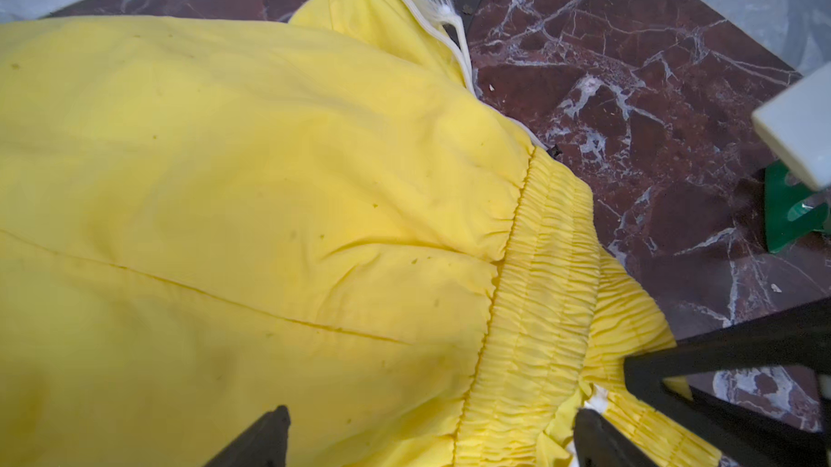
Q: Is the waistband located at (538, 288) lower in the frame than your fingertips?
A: no
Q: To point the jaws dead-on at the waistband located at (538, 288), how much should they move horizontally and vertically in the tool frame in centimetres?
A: right by 5.4, up by 0.5
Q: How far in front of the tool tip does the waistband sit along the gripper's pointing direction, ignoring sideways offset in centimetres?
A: 6.5
